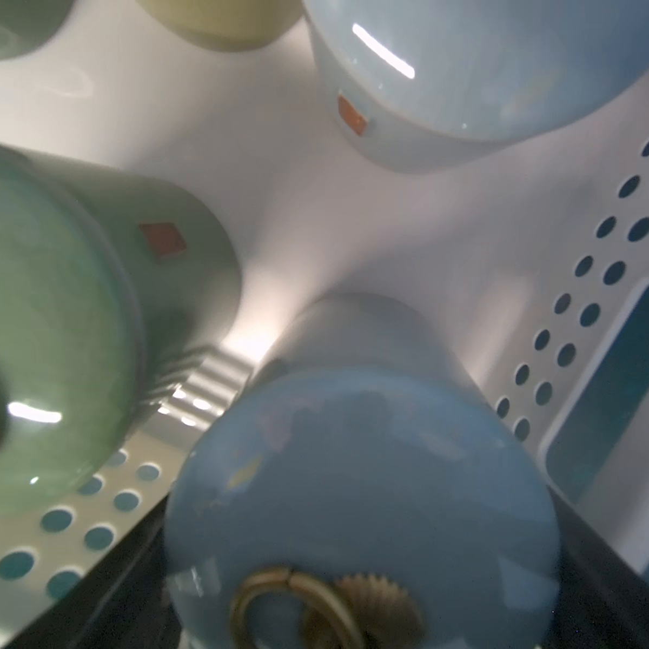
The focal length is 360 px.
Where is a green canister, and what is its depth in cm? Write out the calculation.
Position in the image: (26, 280)
Edge pixels: (31, 152), (31, 508)
Apparent span = 508 - 152 = 356 px
True span ≈ 7.1 cm
Depth = focal length × true span / apparent span = 360 × 7.1 / 356 = 7.2 cm
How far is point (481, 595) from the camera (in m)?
0.061
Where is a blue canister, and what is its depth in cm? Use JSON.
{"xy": [419, 517], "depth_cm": 6.2}
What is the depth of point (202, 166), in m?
0.146
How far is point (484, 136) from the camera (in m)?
0.068
